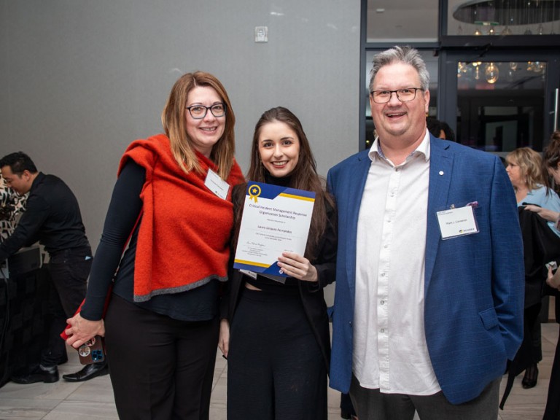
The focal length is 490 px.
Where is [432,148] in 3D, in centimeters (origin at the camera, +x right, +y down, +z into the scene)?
(51, -21, 164)

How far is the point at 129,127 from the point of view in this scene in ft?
16.4

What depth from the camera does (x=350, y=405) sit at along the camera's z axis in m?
2.89

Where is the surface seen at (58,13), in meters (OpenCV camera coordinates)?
(-2.25, -2.00, 4.96)

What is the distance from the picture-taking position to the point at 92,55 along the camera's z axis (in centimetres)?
495

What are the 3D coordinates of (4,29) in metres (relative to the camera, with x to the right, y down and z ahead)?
(-2.84, -1.86, 5.02)

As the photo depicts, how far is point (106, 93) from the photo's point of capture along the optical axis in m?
4.98

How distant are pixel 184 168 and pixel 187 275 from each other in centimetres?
39

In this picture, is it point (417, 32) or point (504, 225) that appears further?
point (417, 32)

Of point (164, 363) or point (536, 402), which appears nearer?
point (164, 363)

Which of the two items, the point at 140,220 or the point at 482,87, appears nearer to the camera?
the point at 140,220

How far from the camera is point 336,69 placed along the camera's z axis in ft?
15.9

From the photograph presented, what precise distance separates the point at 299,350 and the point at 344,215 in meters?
0.53

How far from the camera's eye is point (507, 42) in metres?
4.91

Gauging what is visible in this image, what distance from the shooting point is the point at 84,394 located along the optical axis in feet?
11.5

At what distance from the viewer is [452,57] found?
5020mm

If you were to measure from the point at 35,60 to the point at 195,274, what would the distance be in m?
4.29

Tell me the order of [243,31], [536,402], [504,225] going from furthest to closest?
[243,31] → [536,402] → [504,225]

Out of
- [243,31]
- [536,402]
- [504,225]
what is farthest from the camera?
[243,31]

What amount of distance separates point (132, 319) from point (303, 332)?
2.06 ft

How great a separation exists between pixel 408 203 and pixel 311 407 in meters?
0.85

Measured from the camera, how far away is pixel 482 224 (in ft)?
5.02

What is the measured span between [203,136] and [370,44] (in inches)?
144
